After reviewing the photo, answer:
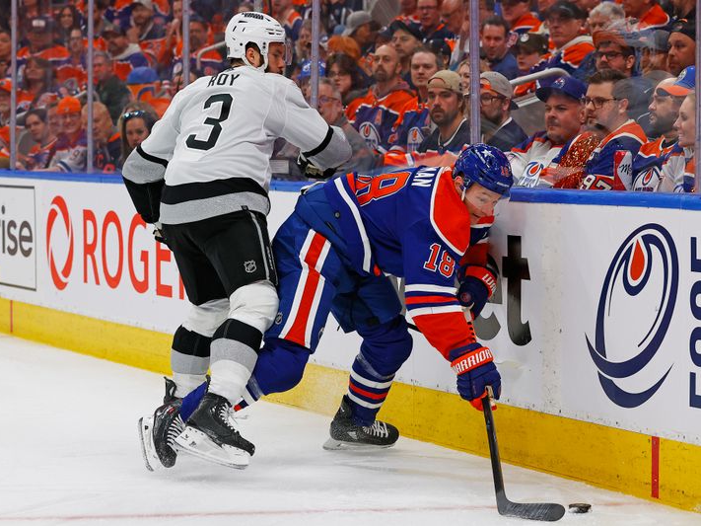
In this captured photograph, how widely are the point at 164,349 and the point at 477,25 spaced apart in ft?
10.1

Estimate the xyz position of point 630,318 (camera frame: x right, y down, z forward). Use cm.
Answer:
(76, 15, 654)

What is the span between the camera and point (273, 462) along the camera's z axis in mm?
7333

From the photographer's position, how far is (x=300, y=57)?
372 inches

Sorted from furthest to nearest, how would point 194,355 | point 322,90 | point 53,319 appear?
1. point 53,319
2. point 322,90
3. point 194,355

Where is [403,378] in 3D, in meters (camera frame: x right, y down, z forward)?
(0.18, 0.39, 8.23)

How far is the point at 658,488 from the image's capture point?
6.39 meters

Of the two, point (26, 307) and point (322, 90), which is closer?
point (322, 90)

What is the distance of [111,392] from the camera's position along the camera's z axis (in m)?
9.64

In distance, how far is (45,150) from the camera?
41.7 ft

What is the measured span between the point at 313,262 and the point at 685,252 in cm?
127

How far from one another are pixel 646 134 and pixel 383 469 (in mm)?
1269

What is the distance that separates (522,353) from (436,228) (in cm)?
79

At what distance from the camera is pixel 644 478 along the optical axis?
6.47 metres

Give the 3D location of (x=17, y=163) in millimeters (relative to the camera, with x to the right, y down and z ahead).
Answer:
(-1807, -540, 13067)

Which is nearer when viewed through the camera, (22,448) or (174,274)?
(22,448)

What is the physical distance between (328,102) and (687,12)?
113 inches

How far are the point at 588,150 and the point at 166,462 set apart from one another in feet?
5.29

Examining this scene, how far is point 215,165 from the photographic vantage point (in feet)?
23.0

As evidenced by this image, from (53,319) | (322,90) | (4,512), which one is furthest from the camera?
(53,319)

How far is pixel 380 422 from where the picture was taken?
773 centimetres

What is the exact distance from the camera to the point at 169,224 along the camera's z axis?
716 cm

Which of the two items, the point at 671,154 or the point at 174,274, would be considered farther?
the point at 174,274
